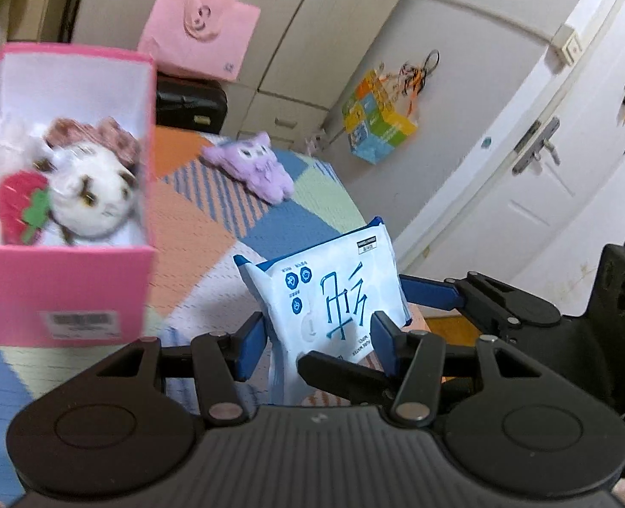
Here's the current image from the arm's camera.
lens-to-pixel (x=160, y=124) distance = 30 inches
the white plush cat at (x=95, y=194) z-depth = 8 inches
viewer distance to the white door at (x=526, y=160) = 30 inches
the purple plush at (x=254, y=169)/the pink box at (x=57, y=280) closer to camera = the pink box
depth difference (pixel (x=71, y=201) farther than pixel (x=522, y=410)) = 5 inches
more remote of pixel (x=565, y=342) and pixel (x=560, y=64) = pixel (x=560, y=64)
farther target (pixel (x=266, y=245), pixel (x=293, y=437)) = pixel (x=266, y=245)
dist the pink box at (x=57, y=280) to the purple plush at (x=254, y=169) = 11 inches
